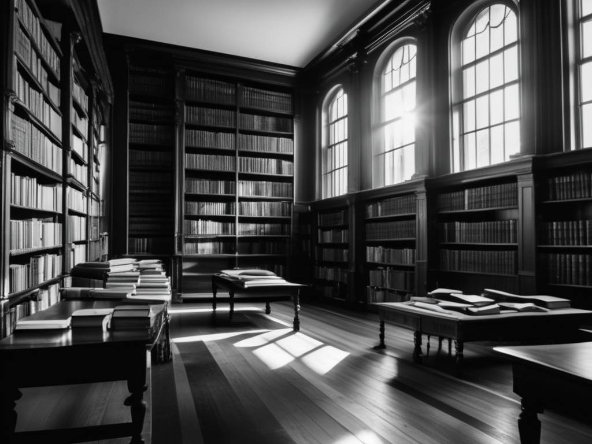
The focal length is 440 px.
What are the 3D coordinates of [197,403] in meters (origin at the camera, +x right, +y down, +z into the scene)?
(-0.58, 1.07, 2.62)

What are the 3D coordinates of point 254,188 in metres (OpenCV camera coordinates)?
(-0.73, -0.59, 7.84)

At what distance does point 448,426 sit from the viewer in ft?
7.49

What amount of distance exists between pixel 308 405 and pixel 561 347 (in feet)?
4.91

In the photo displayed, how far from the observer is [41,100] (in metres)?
3.48

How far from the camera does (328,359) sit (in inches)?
144

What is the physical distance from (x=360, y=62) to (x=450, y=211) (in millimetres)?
3051

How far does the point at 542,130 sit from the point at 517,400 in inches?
101

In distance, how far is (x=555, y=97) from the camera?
13.3ft

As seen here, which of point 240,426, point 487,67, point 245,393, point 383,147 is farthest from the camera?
point 383,147

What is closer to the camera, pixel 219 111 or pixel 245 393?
pixel 245 393

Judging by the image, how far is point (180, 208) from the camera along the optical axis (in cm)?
730

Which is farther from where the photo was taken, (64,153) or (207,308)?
(207,308)

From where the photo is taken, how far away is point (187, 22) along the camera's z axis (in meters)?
6.66

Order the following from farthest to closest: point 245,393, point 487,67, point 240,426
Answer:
point 487,67, point 245,393, point 240,426

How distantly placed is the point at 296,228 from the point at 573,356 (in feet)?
22.0

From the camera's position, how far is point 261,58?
25.9 ft

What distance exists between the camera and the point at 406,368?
11.0ft

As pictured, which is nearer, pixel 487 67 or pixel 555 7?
pixel 555 7

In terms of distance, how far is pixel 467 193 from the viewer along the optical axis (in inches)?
189

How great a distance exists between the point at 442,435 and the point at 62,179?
367cm

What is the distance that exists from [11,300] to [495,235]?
13.6 feet

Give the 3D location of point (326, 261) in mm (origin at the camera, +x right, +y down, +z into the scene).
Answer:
(516, 663, 7562)
